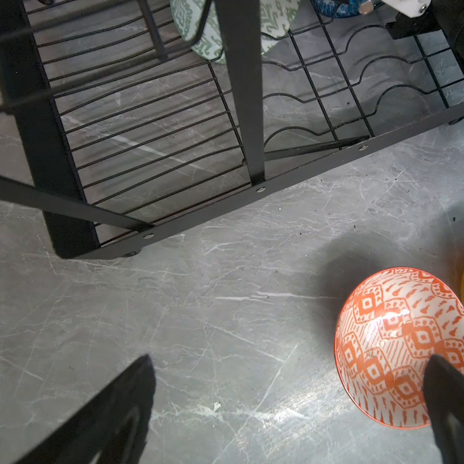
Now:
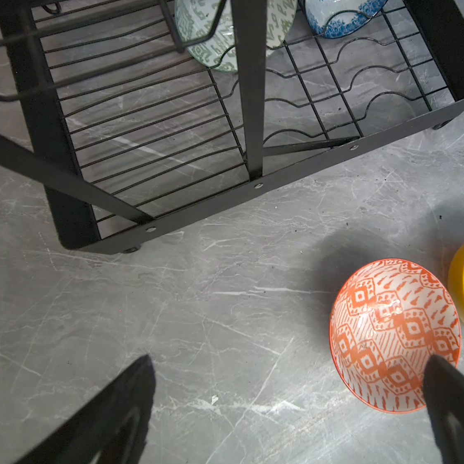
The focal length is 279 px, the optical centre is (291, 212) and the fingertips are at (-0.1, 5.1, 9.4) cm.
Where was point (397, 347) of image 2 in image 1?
[406, 357]
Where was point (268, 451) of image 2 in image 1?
[271, 459]
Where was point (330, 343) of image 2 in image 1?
[335, 354]
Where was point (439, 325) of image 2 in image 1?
[451, 337]
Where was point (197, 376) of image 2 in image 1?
[199, 382]
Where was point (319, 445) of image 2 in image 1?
[323, 454]
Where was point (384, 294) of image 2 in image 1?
[393, 301]
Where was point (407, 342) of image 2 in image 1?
[416, 351]
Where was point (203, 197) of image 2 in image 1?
[205, 200]
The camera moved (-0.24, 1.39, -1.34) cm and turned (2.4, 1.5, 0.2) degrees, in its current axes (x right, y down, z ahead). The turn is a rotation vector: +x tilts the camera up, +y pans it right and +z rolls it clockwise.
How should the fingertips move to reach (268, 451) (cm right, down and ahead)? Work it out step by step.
Same point in image 1: (271, 459)
Lens distortion: small
Without the rotation = (271, 459) rotated by (-2.4, -1.5, -0.2) degrees = (264, 481)
Disparity in y = 481 - 451 = 30 px
Pixels from centre = 481 - 212 = 269 px
Depth = (focal length * move down - pixels from centre * move ahead) / disparity = (279 * 1.39 - 269 * (-1.34)) / 30 = (387.81 - (-360.46)) / 30 = 748.27 / 30 = 24.9 cm
Right of the camera ~ -2.1 cm
Down from the camera ~ 20.0 cm
From the fingertips = (right, down, depth) - fingertips = (-2.1, 20.0, 24.9) - (-0.1, 5.1, 9.4) = (-2.0, 14.9, 15.5) cm
Would the fingertips close on that exact spot? no
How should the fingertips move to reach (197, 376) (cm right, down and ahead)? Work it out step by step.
Same point in image 1: (199, 382)
Lens distortion: small
Without the rotation = (199, 382) rotated by (-2.4, -1.5, -0.2) degrees = (189, 400)
Disparity in y = 400 - 376 = 24 px
Pixels from centre = 400 - 212 = 188 px
Depth = (focal length * move down - pixels from centre * move ahead) / disparity = (279 * 1.39 - 188 * (-1.34)) / 24 = (387.81 - (-251.92)) / 24 = 639.73 / 24 = 26.7 cm
Right of the camera ~ -9.0 cm
Down from the camera ~ 14.7 cm
From the fingertips = (right, down, depth) - fingertips = (-9.0, 14.7, 26.7) - (-0.1, 5.1, 9.4) = (-8.9, 9.6, 17.3) cm
Would the fingertips close on that exact spot? no
